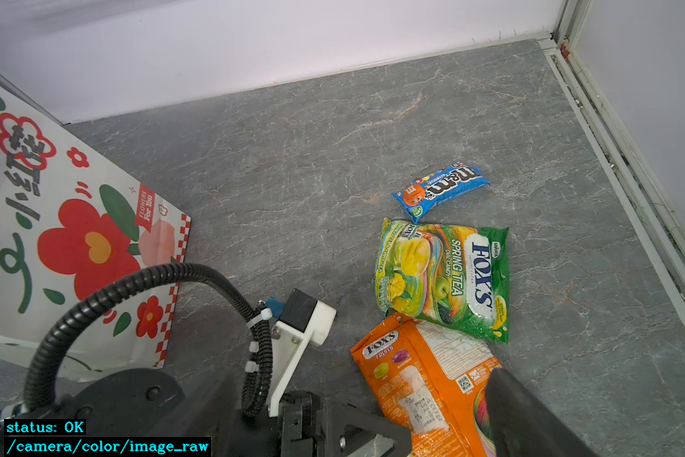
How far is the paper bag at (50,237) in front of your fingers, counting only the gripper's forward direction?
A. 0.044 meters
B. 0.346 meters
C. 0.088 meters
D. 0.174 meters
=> D
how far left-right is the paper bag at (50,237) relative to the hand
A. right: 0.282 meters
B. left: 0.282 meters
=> B
